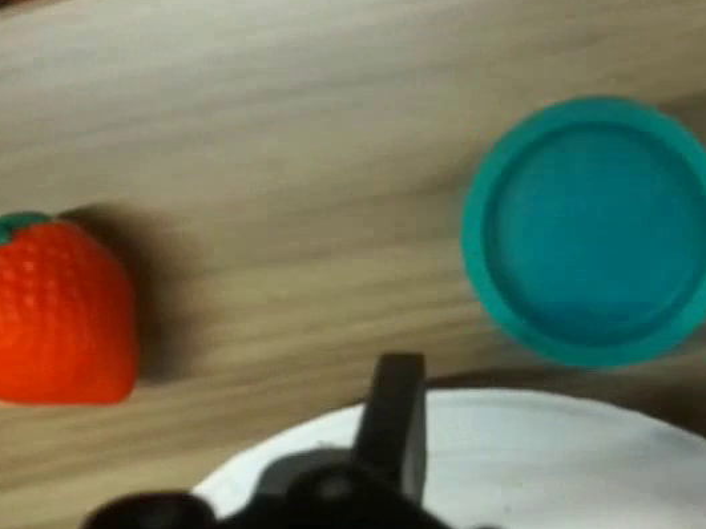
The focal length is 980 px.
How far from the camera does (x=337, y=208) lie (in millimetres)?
243

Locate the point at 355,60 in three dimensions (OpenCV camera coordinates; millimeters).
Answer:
(1, -48, 232)

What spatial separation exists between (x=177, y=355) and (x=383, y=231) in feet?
0.214

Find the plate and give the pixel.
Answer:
(553,475)

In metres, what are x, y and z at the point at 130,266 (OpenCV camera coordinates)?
(-0.055, 0.000, 0.260)

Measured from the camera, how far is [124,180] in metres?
0.254

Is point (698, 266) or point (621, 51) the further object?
point (621, 51)

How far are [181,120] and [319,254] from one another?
4.6 cm

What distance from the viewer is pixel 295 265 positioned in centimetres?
25.0

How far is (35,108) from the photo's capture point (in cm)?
25.4

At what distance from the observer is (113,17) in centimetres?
24.3

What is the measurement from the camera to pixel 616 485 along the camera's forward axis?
9.12 inches

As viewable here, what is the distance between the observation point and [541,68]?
222mm

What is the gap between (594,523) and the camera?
0.805 ft

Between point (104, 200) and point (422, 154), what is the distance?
0.081m

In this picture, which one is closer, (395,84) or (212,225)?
(395,84)

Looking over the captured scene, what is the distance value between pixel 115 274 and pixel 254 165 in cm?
4.1

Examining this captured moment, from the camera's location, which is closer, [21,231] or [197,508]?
[197,508]
